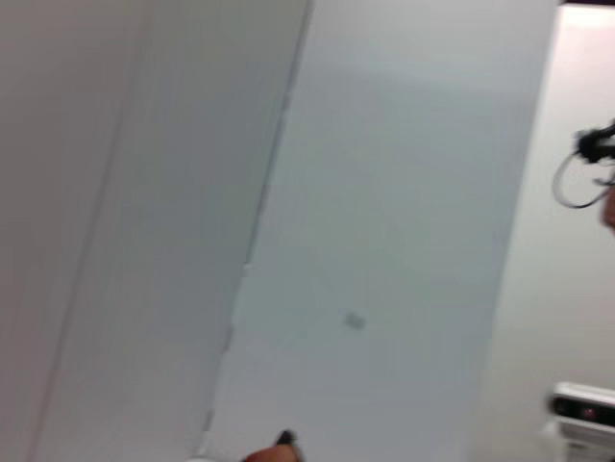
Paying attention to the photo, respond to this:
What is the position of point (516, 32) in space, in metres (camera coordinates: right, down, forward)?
(0.337, -0.315, 0.926)

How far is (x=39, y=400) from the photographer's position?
0.601 meters

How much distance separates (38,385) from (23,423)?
3.8 centimetres

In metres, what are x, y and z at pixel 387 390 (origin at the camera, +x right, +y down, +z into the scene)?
(0.132, 0.239, 0.896)

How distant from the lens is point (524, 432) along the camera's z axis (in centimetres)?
139.1

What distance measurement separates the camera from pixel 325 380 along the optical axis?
91.9cm

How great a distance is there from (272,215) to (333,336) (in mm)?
224

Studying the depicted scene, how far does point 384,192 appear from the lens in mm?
935

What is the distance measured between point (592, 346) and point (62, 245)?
1.249 m

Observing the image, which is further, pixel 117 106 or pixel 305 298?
pixel 305 298

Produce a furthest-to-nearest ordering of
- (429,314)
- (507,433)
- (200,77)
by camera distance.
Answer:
(507,433) → (429,314) → (200,77)

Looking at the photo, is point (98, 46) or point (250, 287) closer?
point (98, 46)

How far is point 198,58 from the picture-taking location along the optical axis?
0.719 meters

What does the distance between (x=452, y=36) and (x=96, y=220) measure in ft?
2.110

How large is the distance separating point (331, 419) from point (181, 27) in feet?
1.974

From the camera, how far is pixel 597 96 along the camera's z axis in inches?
53.55

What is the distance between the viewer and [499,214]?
2.931 feet

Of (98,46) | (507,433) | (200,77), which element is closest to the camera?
(98,46)

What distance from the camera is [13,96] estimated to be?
0.497 metres

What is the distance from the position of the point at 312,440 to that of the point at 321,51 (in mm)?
637

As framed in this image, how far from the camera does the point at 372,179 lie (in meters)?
0.943

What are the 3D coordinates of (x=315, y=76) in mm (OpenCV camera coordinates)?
(25, -266, 996)

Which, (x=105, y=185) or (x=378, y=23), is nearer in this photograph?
(x=105, y=185)
